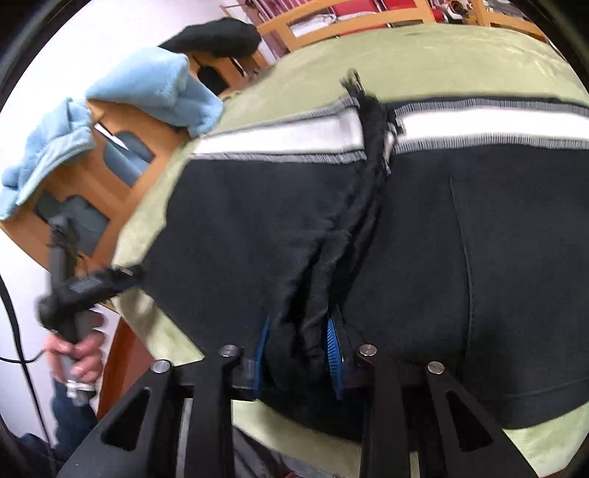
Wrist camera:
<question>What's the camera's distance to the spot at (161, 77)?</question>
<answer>41.4cm</answer>
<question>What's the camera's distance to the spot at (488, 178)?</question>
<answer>11.0cm</answer>
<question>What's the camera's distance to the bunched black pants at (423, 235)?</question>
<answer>12.5cm</answer>
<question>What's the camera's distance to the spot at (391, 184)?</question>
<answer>15.0cm</answer>
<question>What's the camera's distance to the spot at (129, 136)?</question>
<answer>51.1cm</answer>
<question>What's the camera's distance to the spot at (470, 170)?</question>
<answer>12.0cm</answer>
